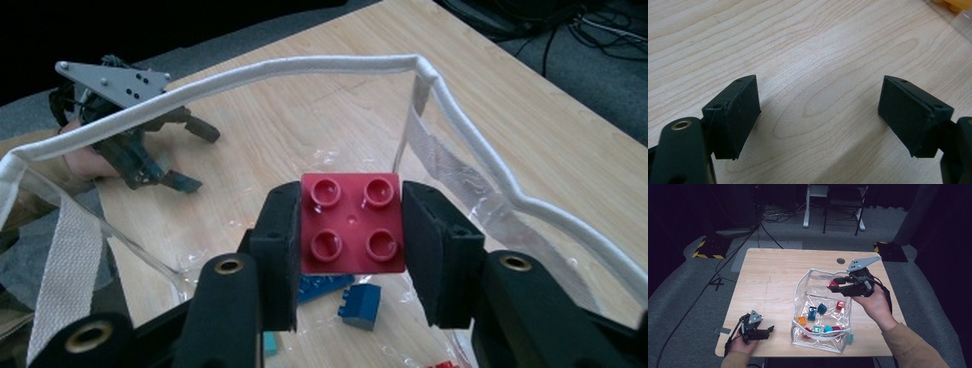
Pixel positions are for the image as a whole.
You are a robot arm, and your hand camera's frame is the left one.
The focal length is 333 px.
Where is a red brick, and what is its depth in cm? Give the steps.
Location: (353, 224)
Endpoints: (353, 173), (353, 274)
Size in the image = 274 - 173 = 101 px
Real size ≈ 3.2 cm
Distance = focal length * real size / size in the image = 333 * 3.2 / 101 = 10.6 cm
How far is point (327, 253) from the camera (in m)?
0.100
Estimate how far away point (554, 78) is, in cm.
136.3
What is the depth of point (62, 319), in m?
0.178
